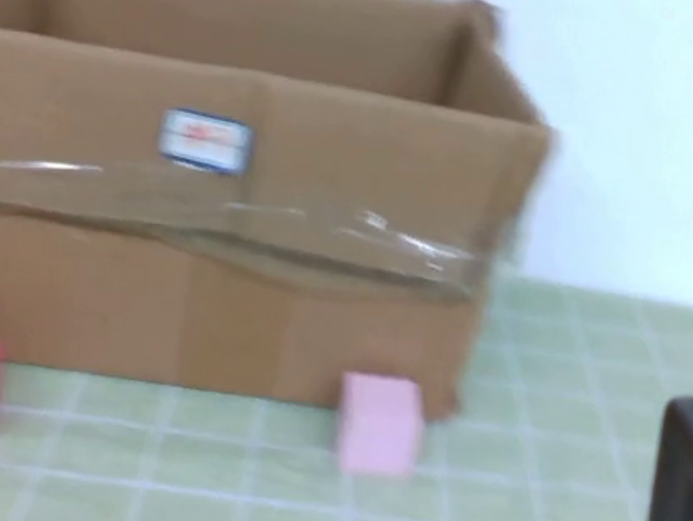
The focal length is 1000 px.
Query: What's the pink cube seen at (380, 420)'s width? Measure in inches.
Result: roughly 1.6 inches
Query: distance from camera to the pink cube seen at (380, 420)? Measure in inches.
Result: roughly 19.9 inches
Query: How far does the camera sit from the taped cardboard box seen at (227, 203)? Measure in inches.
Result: roughly 19.0 inches
